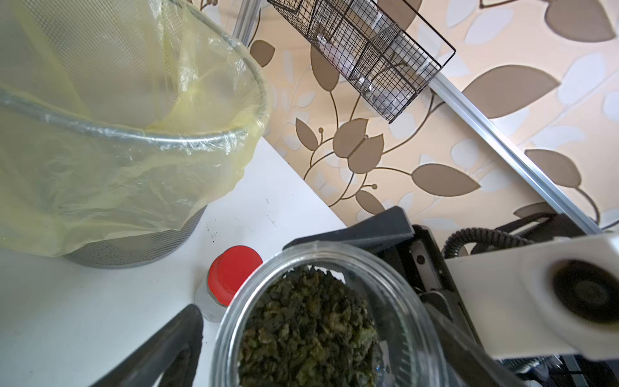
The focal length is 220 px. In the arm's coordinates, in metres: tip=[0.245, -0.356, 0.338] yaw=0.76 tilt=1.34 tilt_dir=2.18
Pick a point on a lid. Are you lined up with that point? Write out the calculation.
Lid: pixel (235, 265)
Going straight down, the gripper lands: below the image
Gap right in the image: about 0.003 m
Gap up in the image: about 0.114 m
Image right, in the arm's axes = (cos(yaw), sin(yaw)) = (cos(0.76), sin(0.76)) = (0.725, 0.689)
Image up, in the arm's axes = (-sin(yaw), cos(yaw)) = (-0.689, 0.725)
Move = gap right * image right + gap up * image up = 0.003 * (0.725, 0.689) + 0.114 * (-0.689, 0.725) = (-0.076, 0.085) m
Target = tip + move = (0.245, -0.356) + (-0.076, 0.085) = (0.169, -0.271) m
Distance to move = sqrt((-0.076)^2 + 0.085^2) = 0.114 m
Lined up (within 0.02 m)? 0.114 >= 0.02, so no
